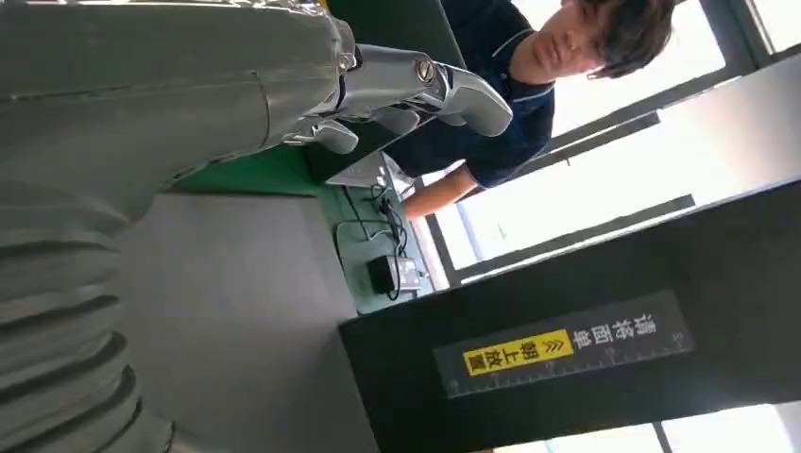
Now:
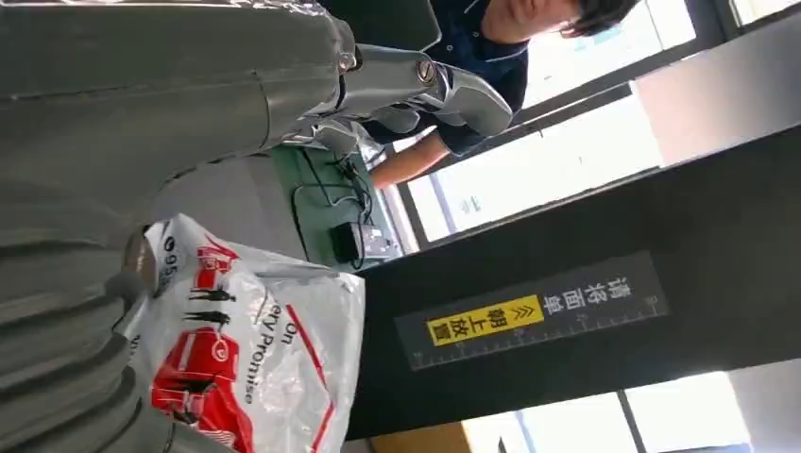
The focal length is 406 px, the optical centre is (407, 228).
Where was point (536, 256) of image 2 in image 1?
[565, 293]
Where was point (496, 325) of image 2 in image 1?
[528, 357]
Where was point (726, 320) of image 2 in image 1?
[752, 357]
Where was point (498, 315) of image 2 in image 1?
[530, 348]
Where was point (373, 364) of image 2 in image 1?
[412, 392]
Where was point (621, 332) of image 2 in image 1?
[648, 366]
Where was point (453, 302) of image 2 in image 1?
[487, 334]
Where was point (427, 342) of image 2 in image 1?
[463, 371]
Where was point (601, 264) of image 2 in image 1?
[627, 302]
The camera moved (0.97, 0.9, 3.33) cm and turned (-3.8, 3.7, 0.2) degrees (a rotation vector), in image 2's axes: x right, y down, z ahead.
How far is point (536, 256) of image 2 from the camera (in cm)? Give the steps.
Match in image 1: (565, 293)
Lens distortion: small
Corrected for the turn = (565, 293) rotated by (3.8, -3.7, -0.2) degrees = (535, 264)
Shift in y = 264 - 256 = 8 px, too small to triangulate
Depth ≈ 30.4 cm
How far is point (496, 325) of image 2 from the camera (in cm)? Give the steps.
Match in image 1: (528, 357)
Lens distortion: small
Corrected for the turn = (528, 357) rotated by (3.8, -3.7, -0.2) degrees = (498, 326)
Shift in x = 498 - 496 = 2 px, too small to triangulate
Depth ≈ 31.7 cm
